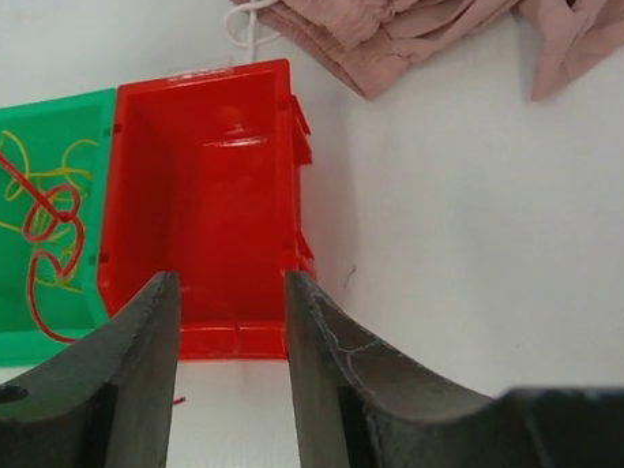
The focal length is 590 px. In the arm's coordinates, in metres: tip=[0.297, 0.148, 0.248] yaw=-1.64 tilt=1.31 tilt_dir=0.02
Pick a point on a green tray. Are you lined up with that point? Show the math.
Green tray: at (63, 127)
Going straight down, the gripper lands at: (360, 388)
Offset right in the image ≈ -0.188 m
Offset up in the image ≈ 0.181 m
Image right, in the arm's axes = (cos(yaw), sin(yaw)) = (cos(-1.64), sin(-1.64)) = (-0.069, -0.998)
Image up, in the arm's axes = (-sin(yaw), cos(yaw)) = (0.998, -0.069)
Move = offset right × image right + offset up × image up = -0.188 × (-0.069, -0.998) + 0.181 × (0.998, -0.069) = (0.194, 0.175) m
Goal = tip + move = (0.297, 0.148) + (0.194, 0.175) = (0.491, 0.323) m
Distance to move = √(0.194² + 0.175²) = 0.261 m
Lined up (within 0.02 m)? 0.261 ≥ 0.02, so no
